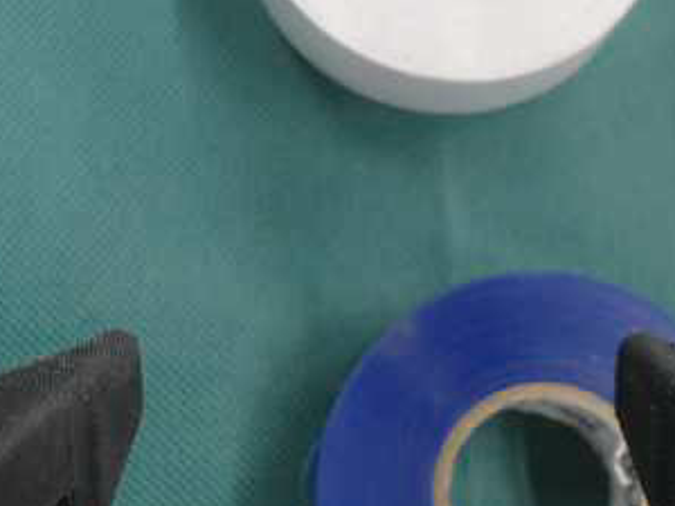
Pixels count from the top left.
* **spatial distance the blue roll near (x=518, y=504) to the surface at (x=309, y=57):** 8.7 cm.
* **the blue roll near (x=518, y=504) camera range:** 24.7 cm.
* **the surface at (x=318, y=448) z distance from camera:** 23.3 cm.
